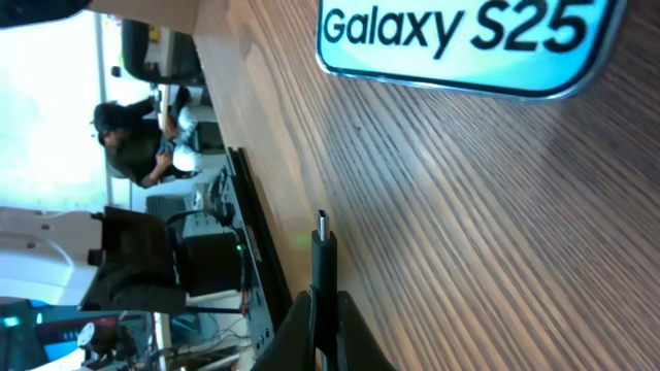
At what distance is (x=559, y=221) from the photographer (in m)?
0.124

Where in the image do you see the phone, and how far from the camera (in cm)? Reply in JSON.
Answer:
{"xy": [464, 42], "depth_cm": 6.6}

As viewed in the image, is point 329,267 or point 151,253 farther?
point 151,253

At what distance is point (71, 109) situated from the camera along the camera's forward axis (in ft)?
8.754

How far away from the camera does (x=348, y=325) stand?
0.232 feet

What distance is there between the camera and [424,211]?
18.0cm

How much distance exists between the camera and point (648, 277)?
0.104 metres

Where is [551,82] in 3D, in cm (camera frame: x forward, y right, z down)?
(5.6, 3.8, -1.7)

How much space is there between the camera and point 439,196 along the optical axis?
6.74 inches

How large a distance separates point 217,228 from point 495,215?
1.095 feet

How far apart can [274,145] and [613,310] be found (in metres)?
0.290

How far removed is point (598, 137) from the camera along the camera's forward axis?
114 mm

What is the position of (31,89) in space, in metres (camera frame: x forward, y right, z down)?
(2.501, -2.230, -0.721)

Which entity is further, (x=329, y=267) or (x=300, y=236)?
(x=300, y=236)

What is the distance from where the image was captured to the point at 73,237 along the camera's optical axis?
259mm

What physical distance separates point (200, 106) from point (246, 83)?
2124mm

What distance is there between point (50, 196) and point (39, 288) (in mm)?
3577

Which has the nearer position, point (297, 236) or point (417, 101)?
point (417, 101)
